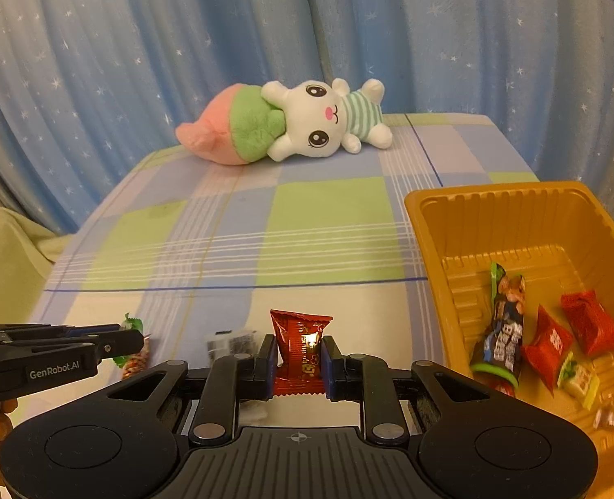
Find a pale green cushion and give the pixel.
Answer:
(9,249)

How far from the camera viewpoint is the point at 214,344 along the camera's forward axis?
0.243 m

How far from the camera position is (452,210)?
0.821ft

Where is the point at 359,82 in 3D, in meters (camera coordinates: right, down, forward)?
(0.117, -0.368, 0.599)

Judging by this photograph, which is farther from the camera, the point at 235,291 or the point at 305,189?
the point at 305,189

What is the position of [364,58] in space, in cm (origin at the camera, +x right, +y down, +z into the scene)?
(12.9, -42.3, 57.4)

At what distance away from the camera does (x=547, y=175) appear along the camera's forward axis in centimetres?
64.0

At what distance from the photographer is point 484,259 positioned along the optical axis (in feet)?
0.874

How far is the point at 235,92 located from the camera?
1.421 ft

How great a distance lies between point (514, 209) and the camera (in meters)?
0.242

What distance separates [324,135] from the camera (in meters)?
0.427

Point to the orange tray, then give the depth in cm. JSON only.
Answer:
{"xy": [430, 249], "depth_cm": 21.0}

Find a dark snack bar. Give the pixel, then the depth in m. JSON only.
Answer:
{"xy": [503, 330], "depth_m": 0.193}

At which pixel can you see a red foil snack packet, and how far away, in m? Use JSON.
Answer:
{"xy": [300, 347], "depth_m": 0.138}

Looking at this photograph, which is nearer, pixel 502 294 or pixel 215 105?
pixel 502 294

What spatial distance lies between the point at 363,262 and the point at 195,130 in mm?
306

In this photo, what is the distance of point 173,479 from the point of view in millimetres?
39

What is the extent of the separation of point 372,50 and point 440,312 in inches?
24.33

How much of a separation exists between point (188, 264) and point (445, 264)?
286mm

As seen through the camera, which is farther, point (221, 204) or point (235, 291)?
point (221, 204)

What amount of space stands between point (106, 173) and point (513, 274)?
1.044m

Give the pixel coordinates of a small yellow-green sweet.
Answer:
[579,381]
